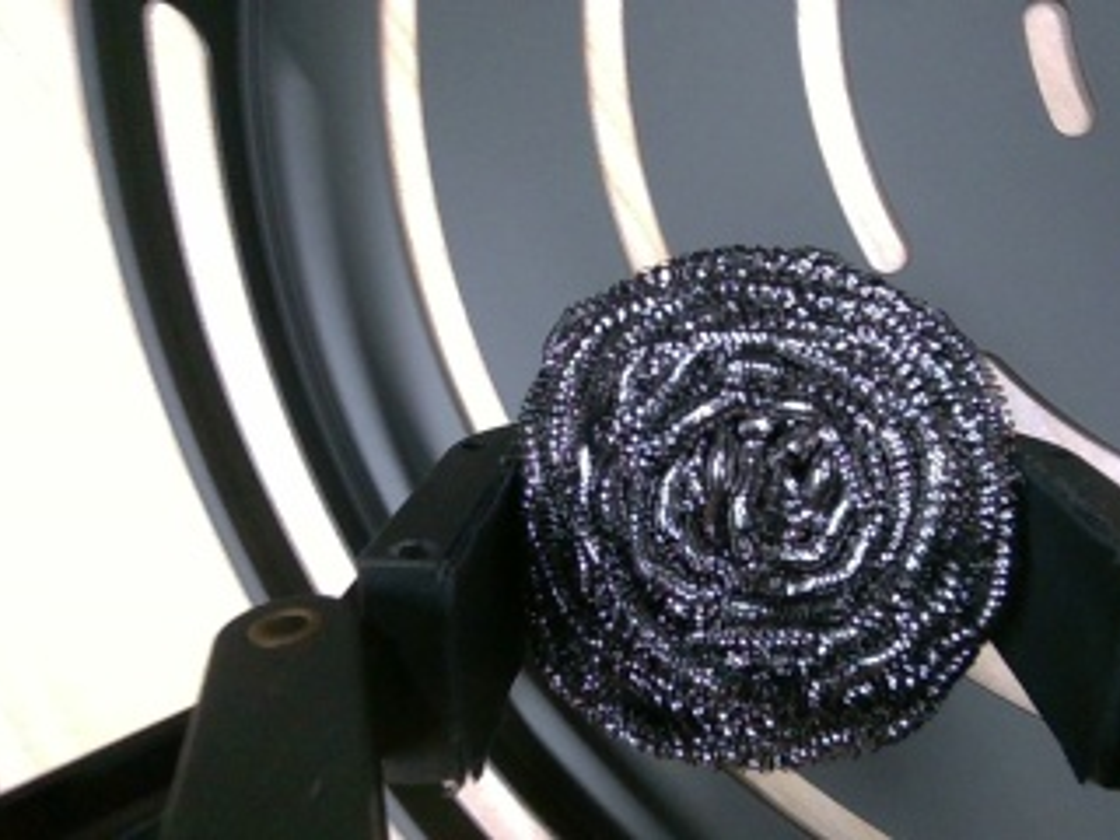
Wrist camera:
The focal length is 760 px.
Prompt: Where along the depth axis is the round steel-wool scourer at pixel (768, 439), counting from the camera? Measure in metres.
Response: 0.067 metres

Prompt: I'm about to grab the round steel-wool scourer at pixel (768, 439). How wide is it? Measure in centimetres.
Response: 4.6 centimetres

